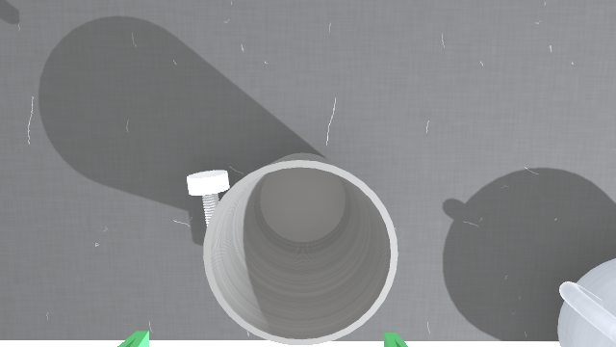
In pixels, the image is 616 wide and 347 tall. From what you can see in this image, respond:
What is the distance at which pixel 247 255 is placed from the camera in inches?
10.67

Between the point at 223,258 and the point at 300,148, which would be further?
the point at 300,148

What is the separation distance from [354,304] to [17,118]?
0.229 m

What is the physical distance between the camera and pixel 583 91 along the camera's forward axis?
0.310m

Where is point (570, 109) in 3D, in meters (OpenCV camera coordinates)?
(0.157, -0.038, 0.312)

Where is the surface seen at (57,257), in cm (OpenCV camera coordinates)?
(-15.8, 5.3, 32.9)

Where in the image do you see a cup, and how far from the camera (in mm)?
(300,252), 310 mm

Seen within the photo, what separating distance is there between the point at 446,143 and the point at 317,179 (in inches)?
3.19

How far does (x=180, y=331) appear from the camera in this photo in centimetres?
33.9

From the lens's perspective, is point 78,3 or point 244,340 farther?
point 244,340

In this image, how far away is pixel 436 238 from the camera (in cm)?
32.7

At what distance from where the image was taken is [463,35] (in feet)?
0.996

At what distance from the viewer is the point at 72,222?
325mm

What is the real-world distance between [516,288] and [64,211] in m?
0.289

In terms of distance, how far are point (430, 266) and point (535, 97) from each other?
121mm

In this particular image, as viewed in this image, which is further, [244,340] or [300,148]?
[244,340]

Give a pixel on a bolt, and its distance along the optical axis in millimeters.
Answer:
[208, 188], 297 millimeters

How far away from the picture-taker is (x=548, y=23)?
302mm

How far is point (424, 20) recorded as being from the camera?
30.2 centimetres
